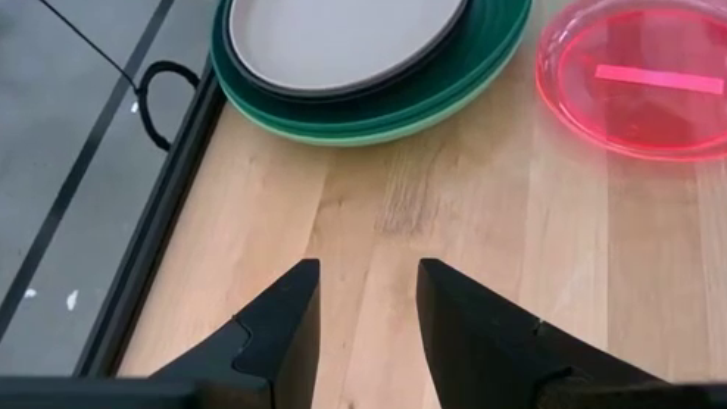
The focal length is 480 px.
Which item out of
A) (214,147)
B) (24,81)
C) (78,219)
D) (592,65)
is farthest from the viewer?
(24,81)

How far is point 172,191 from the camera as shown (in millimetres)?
373

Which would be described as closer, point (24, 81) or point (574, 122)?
point (574, 122)

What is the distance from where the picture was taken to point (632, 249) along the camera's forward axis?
0.299 metres

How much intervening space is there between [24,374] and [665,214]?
66.95 inches

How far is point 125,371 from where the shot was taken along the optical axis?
1.070 ft

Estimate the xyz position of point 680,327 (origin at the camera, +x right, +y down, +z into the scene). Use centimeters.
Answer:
(17.4, 6.8, 27.5)

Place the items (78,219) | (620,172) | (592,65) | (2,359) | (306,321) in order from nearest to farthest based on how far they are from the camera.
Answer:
1. (306,321)
2. (620,172)
3. (592,65)
4. (2,359)
5. (78,219)

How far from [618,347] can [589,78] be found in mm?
191

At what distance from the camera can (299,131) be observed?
0.339 meters

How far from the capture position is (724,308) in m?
0.275

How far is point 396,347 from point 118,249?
1484 millimetres

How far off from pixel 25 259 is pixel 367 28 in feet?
5.686

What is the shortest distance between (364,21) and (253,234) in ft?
0.600

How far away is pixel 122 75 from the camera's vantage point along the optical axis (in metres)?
1.918

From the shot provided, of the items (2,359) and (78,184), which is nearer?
(2,359)

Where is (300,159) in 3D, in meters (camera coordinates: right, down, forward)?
(-0.051, -0.036, 0.380)

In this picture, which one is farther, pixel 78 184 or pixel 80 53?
pixel 80 53

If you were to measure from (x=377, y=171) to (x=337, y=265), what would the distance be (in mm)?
78

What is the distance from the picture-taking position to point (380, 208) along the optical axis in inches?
13.63

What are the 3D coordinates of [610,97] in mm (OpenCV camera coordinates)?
(172, -75, 346)

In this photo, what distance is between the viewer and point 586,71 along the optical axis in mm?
360

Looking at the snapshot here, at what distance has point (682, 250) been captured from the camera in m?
0.293
